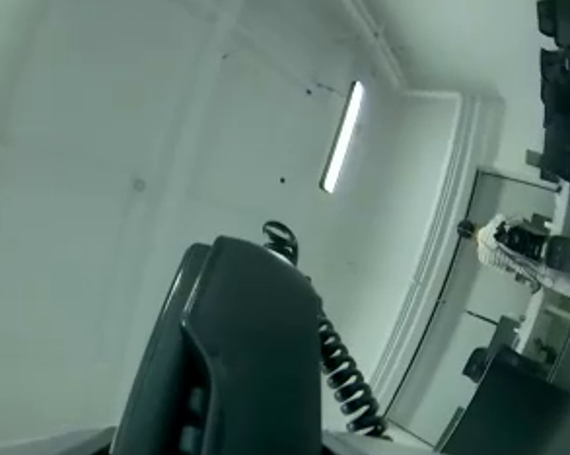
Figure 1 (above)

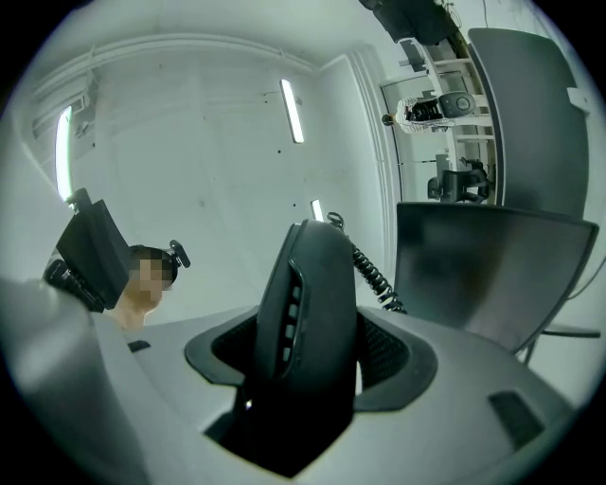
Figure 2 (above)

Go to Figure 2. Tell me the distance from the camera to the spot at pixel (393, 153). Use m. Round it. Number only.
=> 2.4
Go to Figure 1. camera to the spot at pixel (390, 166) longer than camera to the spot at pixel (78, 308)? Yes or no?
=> Yes
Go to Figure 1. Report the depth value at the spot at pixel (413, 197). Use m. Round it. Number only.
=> 3.8
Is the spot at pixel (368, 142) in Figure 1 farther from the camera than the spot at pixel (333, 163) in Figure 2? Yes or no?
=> Yes
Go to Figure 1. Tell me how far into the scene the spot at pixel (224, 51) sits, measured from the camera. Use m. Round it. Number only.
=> 2.5
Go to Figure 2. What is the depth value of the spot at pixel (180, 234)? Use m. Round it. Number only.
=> 1.6
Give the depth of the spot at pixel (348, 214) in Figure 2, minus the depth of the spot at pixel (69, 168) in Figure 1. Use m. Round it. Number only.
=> 2.0
